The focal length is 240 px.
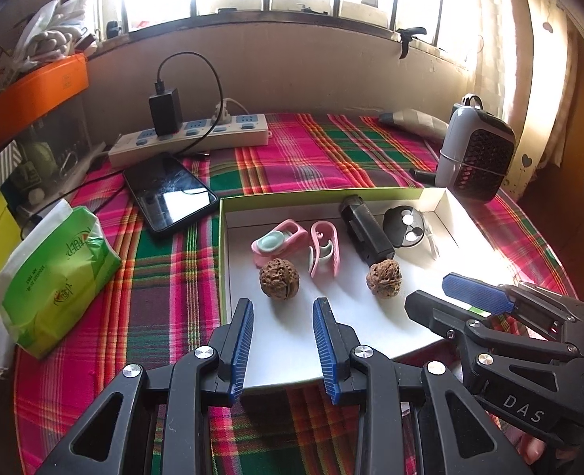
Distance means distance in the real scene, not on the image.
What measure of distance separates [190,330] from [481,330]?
0.176 m

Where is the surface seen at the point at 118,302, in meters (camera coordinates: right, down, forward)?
(-0.142, 0.053, 0.158)

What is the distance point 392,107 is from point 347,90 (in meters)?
0.131

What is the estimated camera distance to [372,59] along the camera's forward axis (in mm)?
408

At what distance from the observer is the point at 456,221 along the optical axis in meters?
0.224

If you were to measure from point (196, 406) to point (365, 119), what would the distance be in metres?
0.545

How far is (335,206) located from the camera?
0.223m

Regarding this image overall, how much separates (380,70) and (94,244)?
593 millimetres

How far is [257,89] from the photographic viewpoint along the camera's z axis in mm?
422

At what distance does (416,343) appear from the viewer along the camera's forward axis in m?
0.155

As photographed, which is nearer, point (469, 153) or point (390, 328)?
point (390, 328)

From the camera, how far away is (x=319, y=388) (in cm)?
13.2

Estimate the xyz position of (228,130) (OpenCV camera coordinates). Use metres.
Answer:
(-0.090, -0.153, 0.318)

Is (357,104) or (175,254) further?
(357,104)

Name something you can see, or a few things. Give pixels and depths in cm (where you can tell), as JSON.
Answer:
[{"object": "round black-and-white disc", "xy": [405, 226], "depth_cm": 21.1}, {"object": "black charger", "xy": [165, 112], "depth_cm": 28.6}, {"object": "green tissue pack", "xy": [59, 279]}, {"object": "phone", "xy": [170, 194], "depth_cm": 23.8}]

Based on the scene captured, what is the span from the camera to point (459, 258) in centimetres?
21.3

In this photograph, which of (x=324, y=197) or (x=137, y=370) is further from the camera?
(x=324, y=197)

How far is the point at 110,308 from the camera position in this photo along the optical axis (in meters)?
0.154
